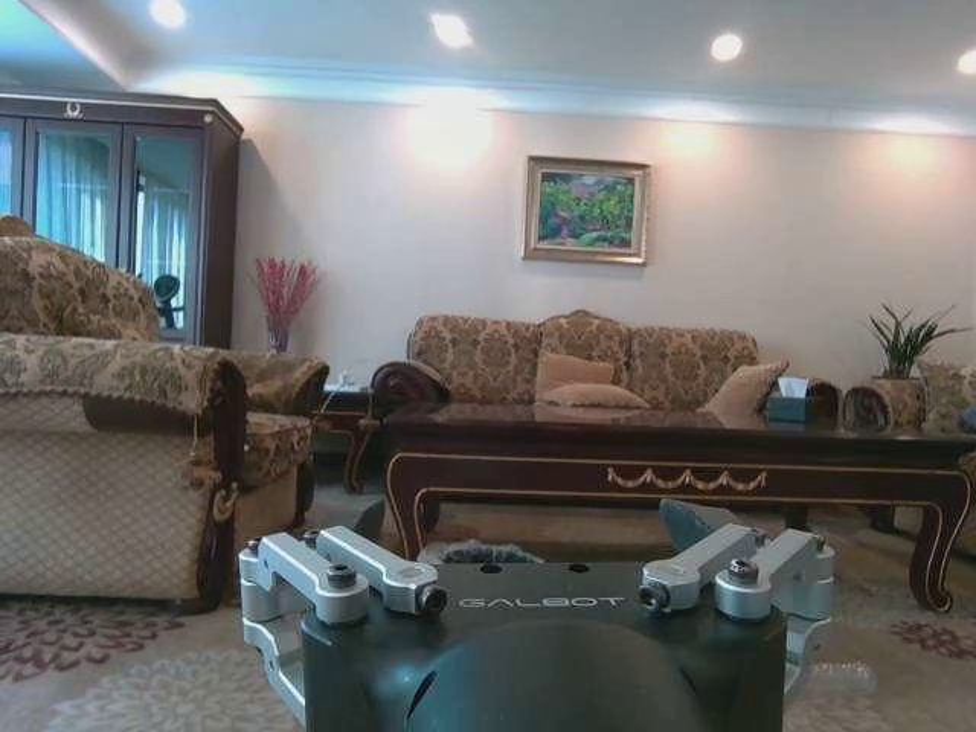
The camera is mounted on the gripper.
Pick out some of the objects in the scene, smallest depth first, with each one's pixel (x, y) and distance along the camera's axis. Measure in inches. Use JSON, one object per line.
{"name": "patterned sofa", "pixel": [133, 464], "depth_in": 57.7}
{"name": "dark wooden coffee table", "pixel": [458, 452], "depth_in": 64.8}
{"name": "blue tissue box", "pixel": [780, 407], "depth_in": 81.8}
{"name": "beige cushion", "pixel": [606, 395], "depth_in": 115.4}
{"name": "wooden side table", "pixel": [346, 412], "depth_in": 115.9}
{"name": "beige cushion", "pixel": [746, 391], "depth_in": 122.8}
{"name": "dark wooden cabinet", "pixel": [145, 186], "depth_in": 131.7}
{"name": "beige cushion", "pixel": [554, 371], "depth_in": 134.1}
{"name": "patterned sofa", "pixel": [461, 359], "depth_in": 136.4}
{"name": "pink flower vase", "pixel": [278, 336], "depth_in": 140.7}
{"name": "green potted plant", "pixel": [902, 340], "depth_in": 148.2}
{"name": "framed painting", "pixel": [584, 211], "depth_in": 150.2}

